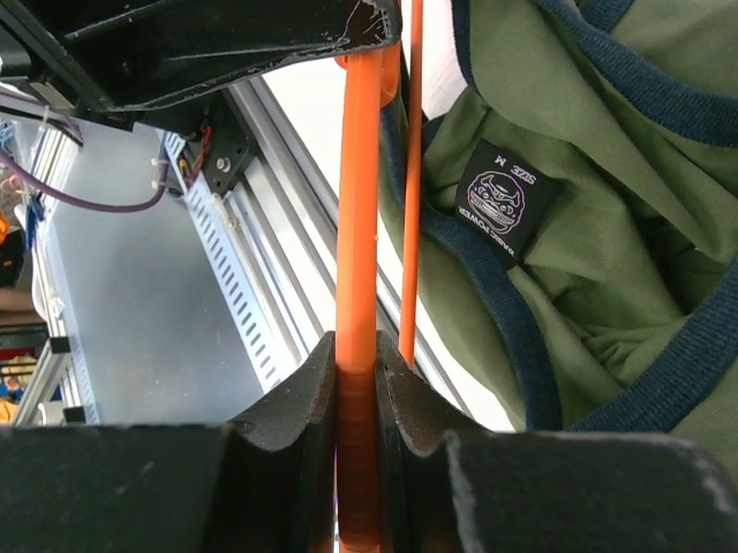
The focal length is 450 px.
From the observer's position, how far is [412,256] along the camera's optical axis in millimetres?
199

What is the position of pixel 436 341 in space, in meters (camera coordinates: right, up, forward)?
(0.041, -0.037, 0.274)

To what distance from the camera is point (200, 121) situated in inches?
16.80

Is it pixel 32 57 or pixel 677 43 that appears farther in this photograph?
pixel 677 43

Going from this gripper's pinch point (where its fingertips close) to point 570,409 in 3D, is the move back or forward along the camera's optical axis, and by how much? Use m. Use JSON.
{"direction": "forward", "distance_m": 0.020}

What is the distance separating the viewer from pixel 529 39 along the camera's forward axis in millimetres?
163

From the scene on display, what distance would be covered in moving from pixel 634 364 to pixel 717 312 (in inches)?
1.21

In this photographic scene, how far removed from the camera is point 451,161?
20.9 cm

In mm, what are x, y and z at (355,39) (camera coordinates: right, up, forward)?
(-3, 60, 112)

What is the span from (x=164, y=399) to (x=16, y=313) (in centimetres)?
307.5

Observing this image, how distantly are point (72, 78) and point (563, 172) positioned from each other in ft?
0.526

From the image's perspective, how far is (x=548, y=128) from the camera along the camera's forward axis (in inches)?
6.55

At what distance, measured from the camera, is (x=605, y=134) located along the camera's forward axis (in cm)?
15.4

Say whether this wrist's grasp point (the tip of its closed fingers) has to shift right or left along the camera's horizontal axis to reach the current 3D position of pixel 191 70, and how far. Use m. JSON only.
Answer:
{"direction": "left", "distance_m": 0.045}

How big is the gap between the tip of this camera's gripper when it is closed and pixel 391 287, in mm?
151

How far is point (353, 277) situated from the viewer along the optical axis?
0.110 metres

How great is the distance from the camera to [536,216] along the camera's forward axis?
179 millimetres

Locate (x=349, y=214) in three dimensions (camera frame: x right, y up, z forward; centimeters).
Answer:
(-0.5, 1.6, 11.2)

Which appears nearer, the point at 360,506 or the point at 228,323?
the point at 360,506

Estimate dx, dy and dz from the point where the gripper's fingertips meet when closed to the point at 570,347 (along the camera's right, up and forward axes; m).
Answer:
(0.080, -0.005, 0.022)

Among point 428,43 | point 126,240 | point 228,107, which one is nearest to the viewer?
point 428,43

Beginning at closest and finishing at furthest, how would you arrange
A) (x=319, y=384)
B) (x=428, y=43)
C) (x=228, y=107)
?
(x=319, y=384) → (x=428, y=43) → (x=228, y=107)

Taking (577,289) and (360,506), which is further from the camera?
(577,289)

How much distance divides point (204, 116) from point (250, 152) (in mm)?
76

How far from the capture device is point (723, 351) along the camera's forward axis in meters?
0.137

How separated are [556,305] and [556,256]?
0.022 m

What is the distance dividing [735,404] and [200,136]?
447 millimetres
